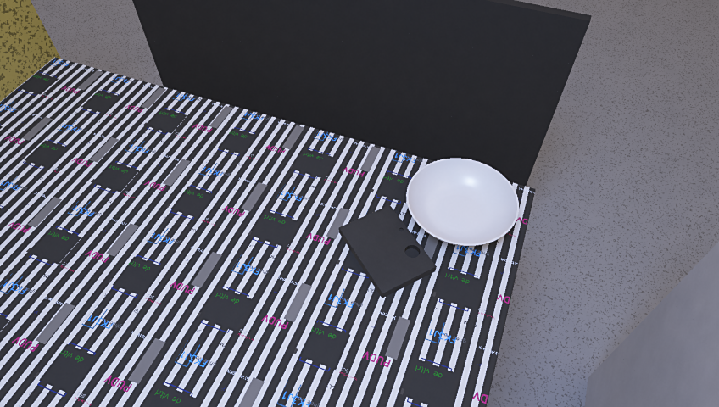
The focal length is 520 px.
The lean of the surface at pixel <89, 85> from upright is 90 deg.
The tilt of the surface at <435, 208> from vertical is 88 deg.
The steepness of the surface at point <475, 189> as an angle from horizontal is 29 deg.
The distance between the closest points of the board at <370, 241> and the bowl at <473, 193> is 2 cm.
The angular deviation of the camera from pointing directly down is 38 deg.
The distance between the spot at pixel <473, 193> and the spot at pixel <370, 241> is 21 cm.
